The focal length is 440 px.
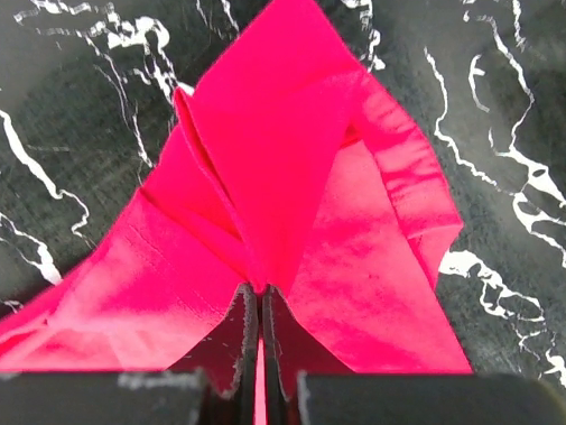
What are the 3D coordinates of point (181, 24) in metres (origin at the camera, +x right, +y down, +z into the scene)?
(-0.050, -0.093, 0.219)

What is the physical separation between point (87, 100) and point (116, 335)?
0.137 meters

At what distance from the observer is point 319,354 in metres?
0.086

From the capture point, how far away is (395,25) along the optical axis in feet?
0.721

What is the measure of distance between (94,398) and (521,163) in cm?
25.3

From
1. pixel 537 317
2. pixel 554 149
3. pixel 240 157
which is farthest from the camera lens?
pixel 537 317

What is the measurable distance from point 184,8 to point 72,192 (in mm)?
116

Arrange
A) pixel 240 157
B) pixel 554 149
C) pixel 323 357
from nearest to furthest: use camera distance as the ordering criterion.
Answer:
pixel 323 357
pixel 240 157
pixel 554 149

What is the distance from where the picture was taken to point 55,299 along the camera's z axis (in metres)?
0.257

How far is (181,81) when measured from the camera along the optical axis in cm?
22.7

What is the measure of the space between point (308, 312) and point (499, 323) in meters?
0.116

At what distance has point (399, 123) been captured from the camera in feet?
0.747

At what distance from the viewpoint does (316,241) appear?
245mm

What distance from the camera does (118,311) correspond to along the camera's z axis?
0.825 ft

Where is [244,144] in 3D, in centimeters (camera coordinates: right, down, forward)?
(-1.9, -3.3, 21.9)

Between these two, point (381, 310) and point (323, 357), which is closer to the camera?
point (323, 357)

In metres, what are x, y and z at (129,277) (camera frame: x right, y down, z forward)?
(-0.088, 0.037, 0.246)

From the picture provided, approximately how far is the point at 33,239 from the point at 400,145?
215 mm

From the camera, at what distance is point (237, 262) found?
23.6 centimetres

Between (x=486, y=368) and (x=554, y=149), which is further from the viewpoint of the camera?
(x=486, y=368)

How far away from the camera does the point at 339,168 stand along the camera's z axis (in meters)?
0.233

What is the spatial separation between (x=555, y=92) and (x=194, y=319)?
0.225m

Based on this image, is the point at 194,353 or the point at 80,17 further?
the point at 80,17
